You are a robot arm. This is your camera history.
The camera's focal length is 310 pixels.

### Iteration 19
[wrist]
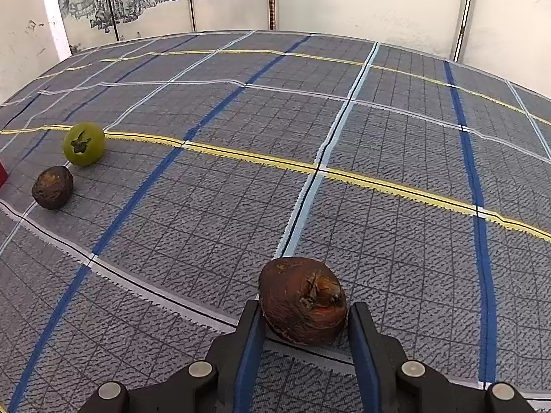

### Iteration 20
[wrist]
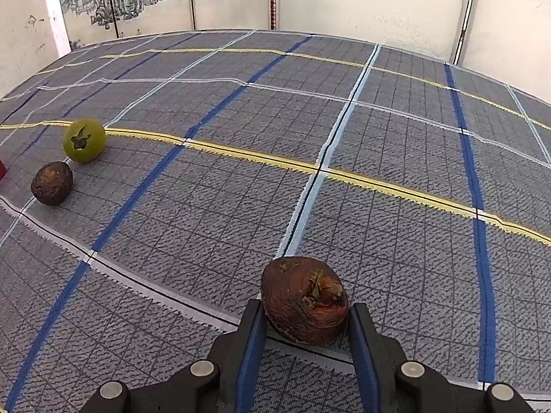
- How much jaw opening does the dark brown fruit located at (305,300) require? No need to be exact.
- Approximately 0.03 meters
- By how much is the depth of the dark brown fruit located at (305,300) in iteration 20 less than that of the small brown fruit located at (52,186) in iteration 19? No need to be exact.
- 0.05 meters
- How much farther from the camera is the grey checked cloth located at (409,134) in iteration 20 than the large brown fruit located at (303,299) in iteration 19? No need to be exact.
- 0.12 meters
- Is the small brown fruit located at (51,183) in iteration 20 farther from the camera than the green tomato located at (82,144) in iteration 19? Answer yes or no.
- No
